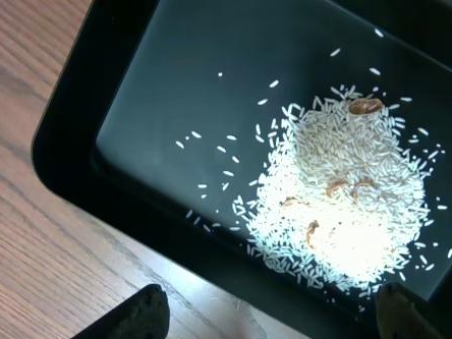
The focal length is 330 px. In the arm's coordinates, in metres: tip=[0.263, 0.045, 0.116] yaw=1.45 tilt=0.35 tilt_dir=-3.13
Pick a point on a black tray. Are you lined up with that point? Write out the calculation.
Black tray: pixel (118, 168)
Going straight down, the gripper lands at: (277, 214)
Error right in the image: about -0.108 m
Error up in the image: about 0.028 m
Image right, in the arm's axes = (cos(yaw), sin(yaw)) = (cos(1.45), sin(1.45)) = (0.121, 0.993)
Image up, in the arm's axes = (-sin(yaw), cos(yaw)) = (-0.993, 0.121)
Move = error right * image right + error up * image up = -0.108 * (0.121, 0.993) + 0.028 * (-0.993, 0.121) = (-0.041, -0.104) m
Target = tip + move = (0.263, 0.045) + (-0.041, -0.104) = (0.222, -0.059) m
Distance to move = sqrt((-0.041)^2 + (-0.104)^2) = 0.112 m
Lined up (within 0.02 m)? 0.112 >= 0.02, so no
